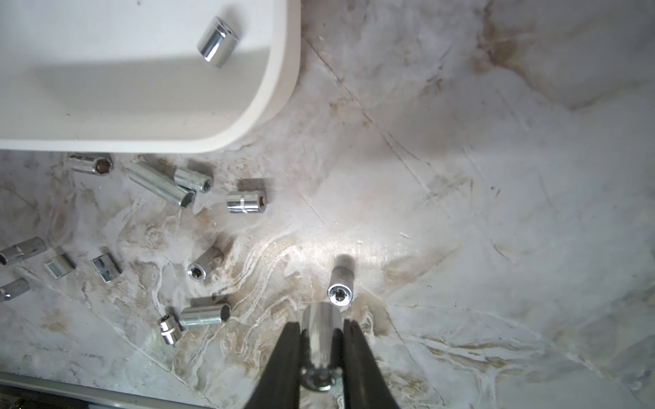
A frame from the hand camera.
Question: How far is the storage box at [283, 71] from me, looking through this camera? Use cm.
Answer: 9.4 cm, roughly.

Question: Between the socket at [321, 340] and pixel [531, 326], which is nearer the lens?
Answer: Pretty sure it's the socket at [321, 340].

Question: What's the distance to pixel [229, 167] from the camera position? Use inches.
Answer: 7.1 in or so.

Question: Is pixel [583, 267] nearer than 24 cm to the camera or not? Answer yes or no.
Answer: Yes

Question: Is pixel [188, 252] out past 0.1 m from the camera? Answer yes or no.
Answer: Yes

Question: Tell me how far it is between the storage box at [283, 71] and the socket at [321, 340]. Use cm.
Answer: Close to 9.9 cm.

